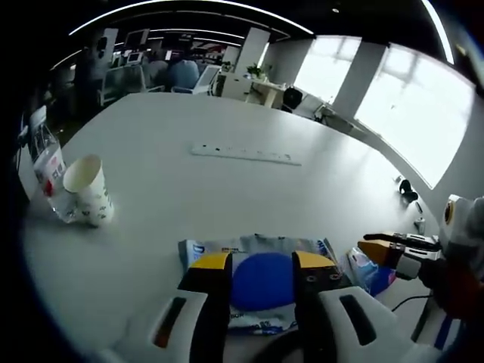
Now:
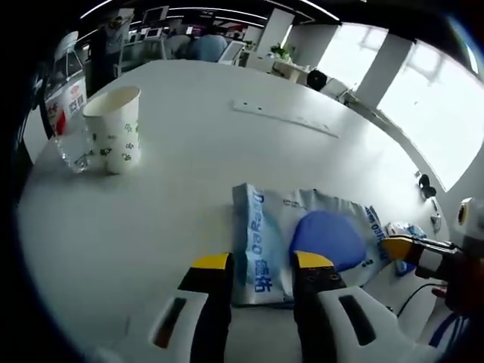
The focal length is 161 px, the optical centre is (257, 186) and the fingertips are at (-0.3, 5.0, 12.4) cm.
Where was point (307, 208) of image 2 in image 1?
[248, 252]
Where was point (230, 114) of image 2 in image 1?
[190, 160]
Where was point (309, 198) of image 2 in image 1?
[250, 243]
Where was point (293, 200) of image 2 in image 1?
[232, 247]
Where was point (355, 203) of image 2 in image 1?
[306, 238]
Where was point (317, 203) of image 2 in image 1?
[259, 246]
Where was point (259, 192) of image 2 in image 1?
[200, 244]
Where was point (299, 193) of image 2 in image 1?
[239, 240]
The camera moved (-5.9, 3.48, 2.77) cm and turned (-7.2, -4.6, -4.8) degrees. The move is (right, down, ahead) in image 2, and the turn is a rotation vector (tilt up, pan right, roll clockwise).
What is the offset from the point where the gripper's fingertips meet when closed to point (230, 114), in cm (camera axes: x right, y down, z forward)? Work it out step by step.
In image 1: (190, 160)
Lens distortion: too large to triangulate
Estimated depth ≈ 27.4 cm
Right of the camera ≈ -5.0 cm
Down from the camera ≈ -13.3 cm
Offset = (right, down, depth) - fingertips = (-5.0, -13.3, 27.4) - (-0.3, 5.0, 12.4) = (-4.7, -18.3, 15.0) cm
Between the fingers? no
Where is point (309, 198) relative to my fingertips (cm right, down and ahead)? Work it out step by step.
In image 1: (250, 243)
Lens distortion: small
Without the rotation = (250, 243) rotated by (7.2, 4.6, 4.8) degrees = (259, 221)
Disparity in x = 259 - 309 = -50 px
Pixels from centre = 259 - 257 = 2 px
Depth = (focal length · move right - pixels from centre · move ahead) / disparity = (161 · (-5.9) - 2 · 2.77) / (-50) = (-949.9 - 5.54) / (-50) = -955.44 / (-50) = 19.1 cm
Right of the camera ≈ 6.5 cm
Down from the camera ≈ 1.5 cm
Offset = (right, down, depth) - fingertips = (6.5, 1.5, 19.1) - (-0.3, 5.0, 12.4) = (6.8, -3.5, 6.7) cm
Between the fingers? no
